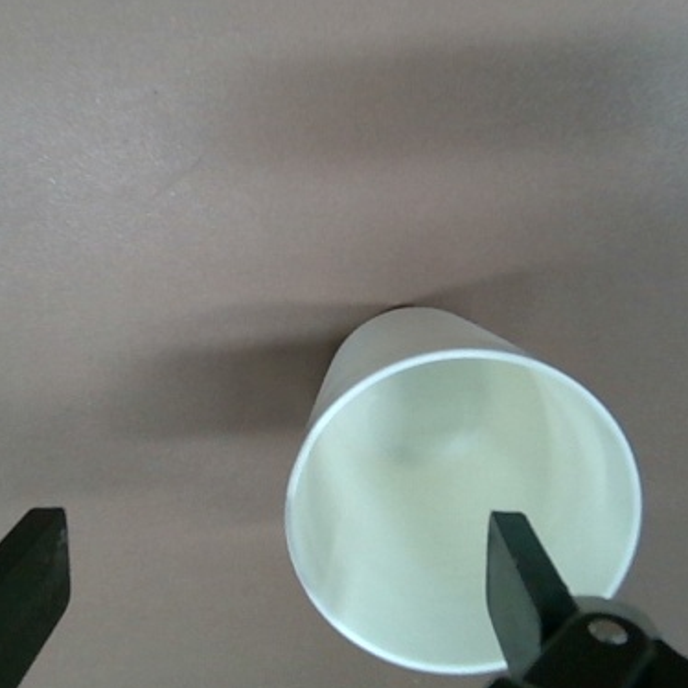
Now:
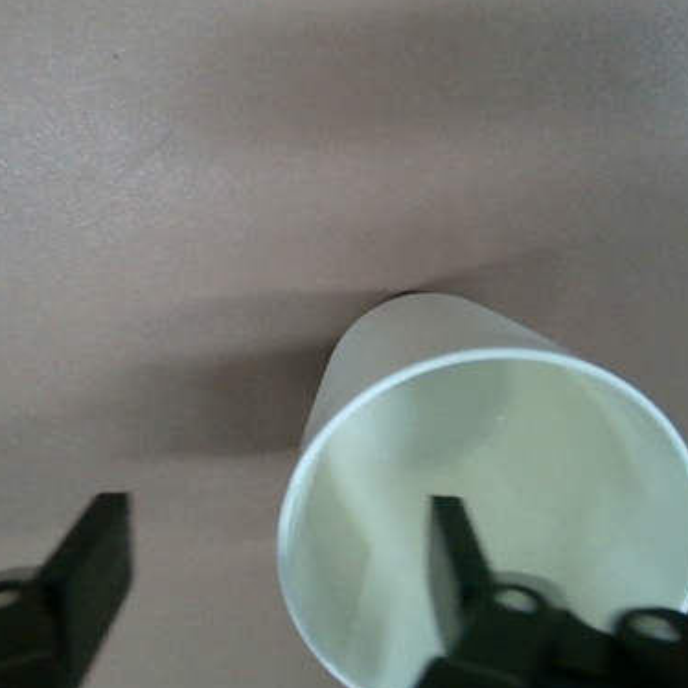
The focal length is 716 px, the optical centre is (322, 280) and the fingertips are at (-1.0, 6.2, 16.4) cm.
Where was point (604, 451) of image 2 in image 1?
[560, 446]
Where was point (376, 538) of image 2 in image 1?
[362, 519]
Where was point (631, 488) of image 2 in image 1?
[579, 483]
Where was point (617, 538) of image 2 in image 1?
[563, 528]
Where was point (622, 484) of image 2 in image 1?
[572, 479]
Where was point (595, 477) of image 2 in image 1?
[549, 471]
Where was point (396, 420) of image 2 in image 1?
[383, 414]
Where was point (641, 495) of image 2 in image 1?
[587, 491]
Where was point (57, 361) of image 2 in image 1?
[91, 356]
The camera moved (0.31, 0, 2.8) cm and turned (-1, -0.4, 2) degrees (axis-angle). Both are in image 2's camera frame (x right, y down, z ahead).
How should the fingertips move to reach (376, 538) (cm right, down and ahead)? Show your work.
Match in image 1: (362, 519)
Lens distortion: small
With the camera's turn undone = (362, 519) rotated by (1, 0.4, -2) degrees = (375, 504)
Parallax in y = 504 - 538 = -34 px
Pixels from centre = 504 - 280 = 224 px
Depth = (focal length × move down - pixels from centre × move ahead) / parallax = (716 × 0 - 224 × 2.8) / (-34) = (0 - 627.2) / (-34) = -627.2 / (-34) = 18.4 cm
Right of the camera = (x - centre x) × depth / focal length = (376 - 322) × 18.4 / 716 = 1.4 cm
Down from the camera = (y - centre y) × depth / focal length = (538 - 280) × 18.4 / 716 = 6.6 cm
From the fingertips = (right, down, depth) - fingertips = (1.4, 6.6, 18.4) - (-1.0, 6.2, 16.4) = (2.4, 0.4, 2.0) cm
Is that point where the fingertips would close? no
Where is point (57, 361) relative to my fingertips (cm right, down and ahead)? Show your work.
Match in image 1: (91, 356)
Lens distortion: small
With the camera's turn undone = (91, 356) rotated by (1, 0.4, -2) degrees = (99, 351)
Parallax in x = 99 - 57 = 42 px
Pixels from centre = 99 - 322 = -223 px
Depth = (focal length × move right - pixels from centre × move ahead) / parallax = (716 × 0.31 - (-223) × 2.8) / 42 = (221.96 - (-624.4)) / 42 = 846.36 / 42 = 20.2 cm
Right of the camera = (x - centre x) × depth / focal length = (57 - 322) × 20.2 / 716 = -7.5 cm
Down from the camera = (y - centre y) × depth / focal length = (361 - 280) × 20.2 / 716 = 2.3 cm
From the fingertips = (right, down, depth) - fingertips = (-7.5, 2.3, 20.2) - (-1.0, 6.2, 16.4) = (-6.5, -3.9, 3.8) cm
Is that point where the fingertips would close? no
